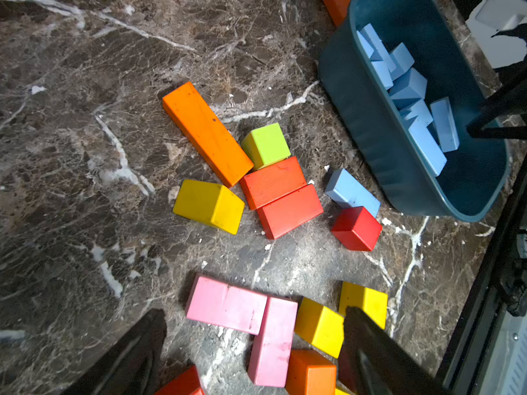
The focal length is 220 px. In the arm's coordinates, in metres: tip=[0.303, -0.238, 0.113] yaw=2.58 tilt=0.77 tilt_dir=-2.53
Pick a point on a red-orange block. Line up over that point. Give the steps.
Red-orange block: at (279, 178)
Spot straight below the gripper: (214, 286)
Gap right in the picture ≈ 0.058 m
Gap up in the picture ≈ 0.085 m
Picture right, in the arm's axes = (cos(yaw), sin(yaw)) = (cos(2.58), sin(2.58)) = (-0.846, 0.533)
Picture up, in the arm's axes = (-sin(yaw), cos(yaw)) = (-0.533, -0.846)
Move = gap right × picture right + gap up × picture up = 0.058 × (-0.846, 0.533) + 0.085 × (-0.533, -0.846) = (-0.094, -0.041) m
New position = tip + move = (0.303, -0.238) + (-0.094, -0.041) = (0.209, -0.279) m
Length of the move = √((-0.094)² + (-0.041)²) = 0.103 m
Already lined up (within 0.02 m)? 0.103 ≥ 0.02, so no
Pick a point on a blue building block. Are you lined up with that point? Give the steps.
Blue building block: at (442, 109)
Spot straight below the gripper: (214, 286)
Gap right in the picture ≈ 0.277 m
Gap up in the picture ≈ 0.184 m
Picture right, in the arm's axes = (cos(yaw), sin(yaw)) = (cos(2.58), sin(2.58)) = (-0.846, 0.533)
Picture up, in the arm's axes = (-sin(yaw), cos(yaw)) = (-0.533, -0.846)
Move = gap right × picture right + gap up × picture up = 0.277 × (-0.846, 0.533) + 0.184 × (-0.533, -0.846) = (-0.332, -0.008) m
New position = tip + move = (0.303, -0.238) + (-0.332, -0.008) = (-0.029, -0.246) m
Length of the move = √((-0.332)² + (-0.008)²) = 0.332 m
Lined up (within 0.02 m)? 0.332 ≥ 0.02, so no
